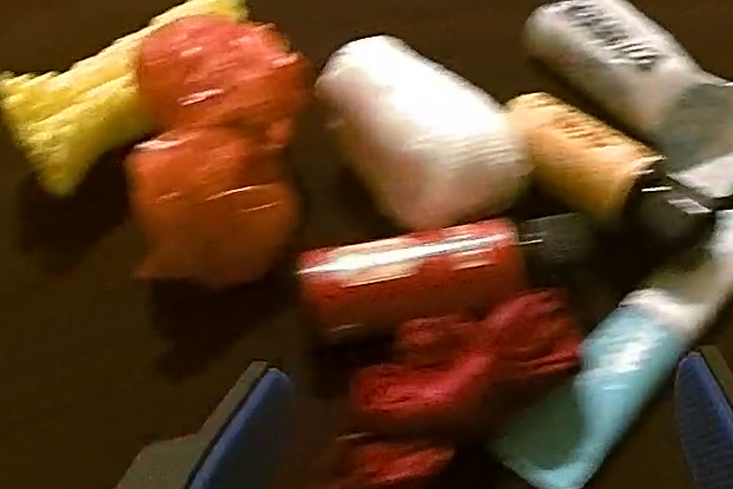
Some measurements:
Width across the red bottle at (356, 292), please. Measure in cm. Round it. approximately 2 cm
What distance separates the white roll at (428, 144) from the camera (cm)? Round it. approximately 17 cm
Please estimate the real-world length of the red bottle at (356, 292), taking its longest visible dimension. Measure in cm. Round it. approximately 7 cm
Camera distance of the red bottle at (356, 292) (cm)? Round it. approximately 16 cm
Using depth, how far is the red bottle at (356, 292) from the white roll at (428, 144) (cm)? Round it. approximately 4 cm
